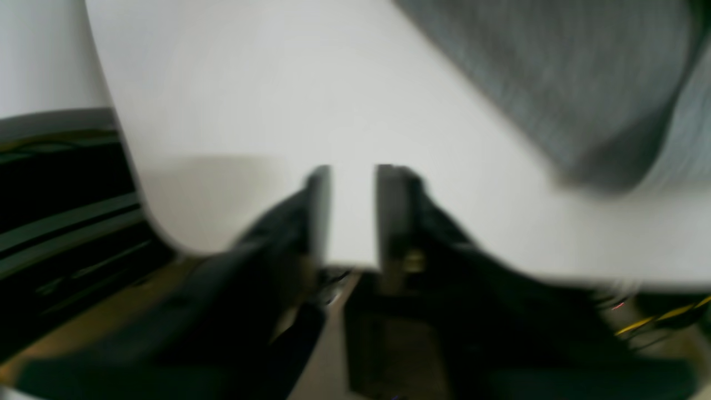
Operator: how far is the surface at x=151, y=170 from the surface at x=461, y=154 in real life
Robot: 0.254 metres.
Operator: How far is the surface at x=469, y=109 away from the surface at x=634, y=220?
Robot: 0.105 metres.
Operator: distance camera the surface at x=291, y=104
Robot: 0.203 metres.
